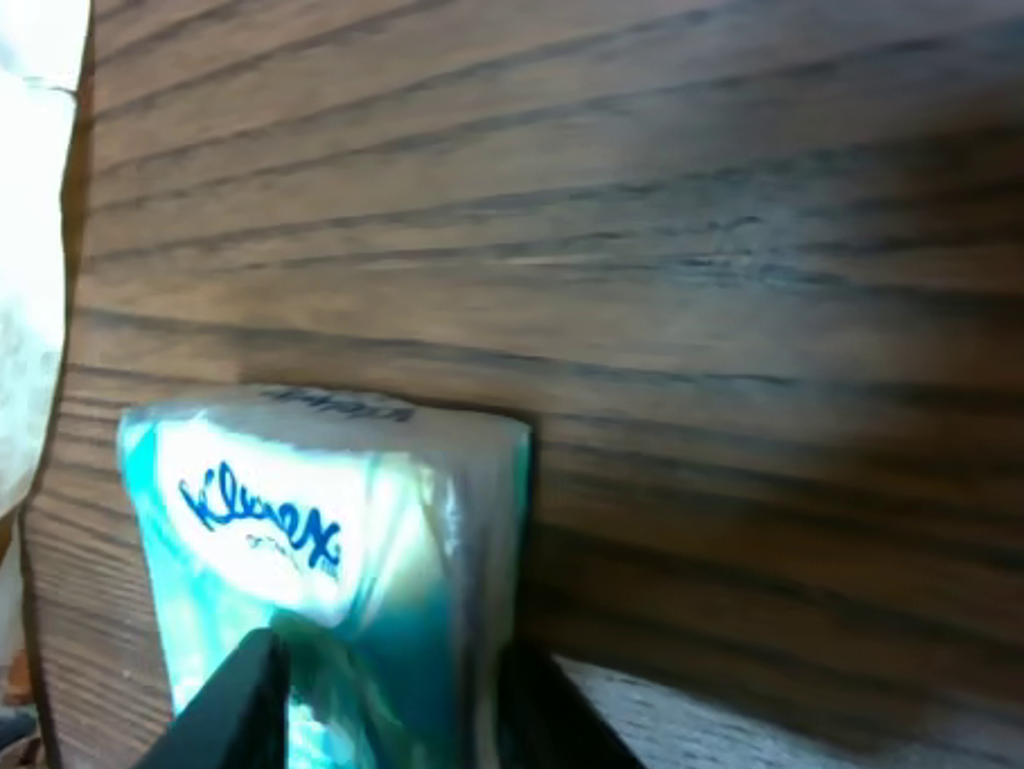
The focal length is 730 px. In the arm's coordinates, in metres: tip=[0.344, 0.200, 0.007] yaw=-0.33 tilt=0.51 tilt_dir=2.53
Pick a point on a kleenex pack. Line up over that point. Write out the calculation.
Kleenex pack: at (310, 531)
Spot straight below the gripper: (411, 670)
Offset right in the image ≈ -0.010 m
Offset up in the image ≈ 0.021 m
Image right, in the arm's axes = (cos(yaw), sin(yaw)) = (cos(-0.33), sin(-0.33)) = (0.946, -0.324)
Image up, in the arm's axes = (-sin(yaw), cos(yaw)) = (0.324, 0.946)
Move = offset right × image right + offset up × image up = -0.010 × (0.946, -0.324) + 0.021 × (0.324, 0.946) = (-0.003, 0.023) m
Goal = tip + move = (0.344, 0.200) + (-0.003, 0.023) = (0.341, 0.223) m
Distance to move = √((-0.003)² + 0.023²) = 0.023 m
Lined up already (within 0.02 m)? 0.023 ≥ 0.02, so no
